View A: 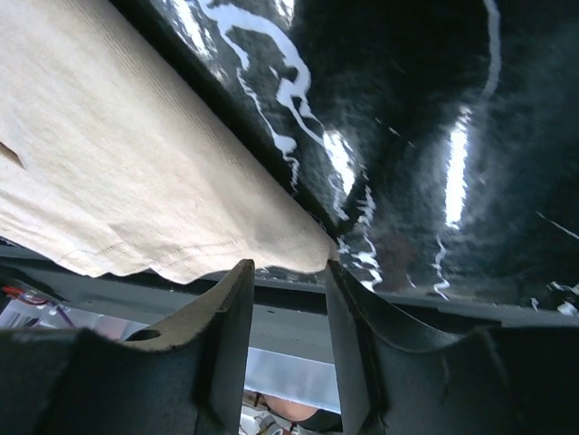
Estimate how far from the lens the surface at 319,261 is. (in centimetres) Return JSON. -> {"answer_cm": 14.7}
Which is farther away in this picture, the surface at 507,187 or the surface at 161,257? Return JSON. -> {"answer": "surface at 161,257"}
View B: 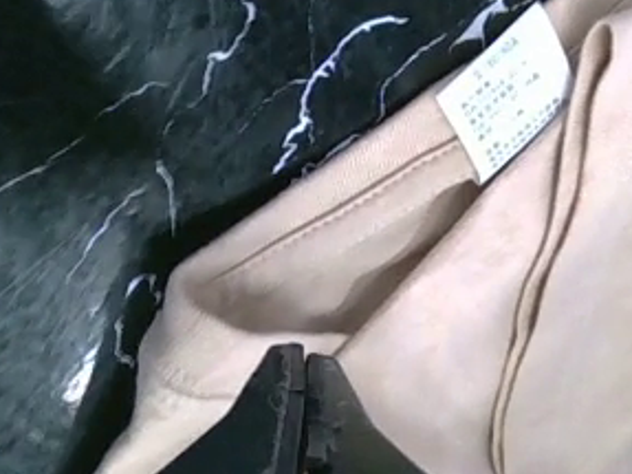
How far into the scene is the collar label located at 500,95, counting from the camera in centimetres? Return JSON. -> {"answer_cm": 18.5}
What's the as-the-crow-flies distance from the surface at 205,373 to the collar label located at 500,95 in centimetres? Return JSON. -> {"answer_cm": 8.5}
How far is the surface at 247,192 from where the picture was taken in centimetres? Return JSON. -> {"answer_cm": 17.6}
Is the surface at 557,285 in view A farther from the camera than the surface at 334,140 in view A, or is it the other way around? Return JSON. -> {"answer": "surface at 557,285 in view A"}
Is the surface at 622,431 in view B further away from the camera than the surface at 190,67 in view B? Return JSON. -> {"answer": true}
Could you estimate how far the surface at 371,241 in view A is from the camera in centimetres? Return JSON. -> {"answer_cm": 14.2}
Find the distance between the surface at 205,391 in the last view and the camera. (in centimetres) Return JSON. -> {"answer_cm": 17.4}
